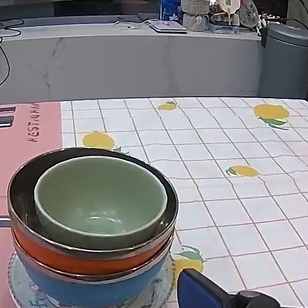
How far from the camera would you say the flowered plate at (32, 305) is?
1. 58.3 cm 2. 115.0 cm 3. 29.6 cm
3

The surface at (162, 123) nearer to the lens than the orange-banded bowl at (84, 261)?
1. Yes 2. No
2

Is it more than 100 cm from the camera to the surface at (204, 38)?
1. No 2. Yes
2

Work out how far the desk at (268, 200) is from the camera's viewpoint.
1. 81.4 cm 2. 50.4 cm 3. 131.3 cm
2

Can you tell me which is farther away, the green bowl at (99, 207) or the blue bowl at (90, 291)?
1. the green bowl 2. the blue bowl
1

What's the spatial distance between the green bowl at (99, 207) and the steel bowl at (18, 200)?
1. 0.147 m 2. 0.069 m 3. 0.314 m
2

